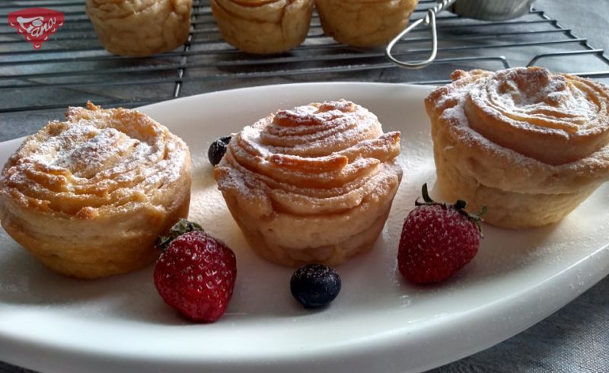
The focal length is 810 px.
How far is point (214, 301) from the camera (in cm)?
27.7
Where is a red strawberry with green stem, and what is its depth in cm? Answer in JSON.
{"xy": [195, 272], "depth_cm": 27.6}
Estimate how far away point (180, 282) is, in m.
0.274
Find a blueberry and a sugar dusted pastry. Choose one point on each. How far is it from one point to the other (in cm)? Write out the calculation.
Blueberry: at (315, 285), depth ≈ 28.3 cm
Sugar dusted pastry: at (311, 183), depth ≈ 29.3 cm
Offset across the image ≈ 3.6 cm
Depth offset = 29.3 - 28.3 = 1.0 cm
Total distance = √(offset across the image² + depth offset²) = √(3.6² + 1.0²) = 3.7 cm
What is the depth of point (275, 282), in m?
0.302
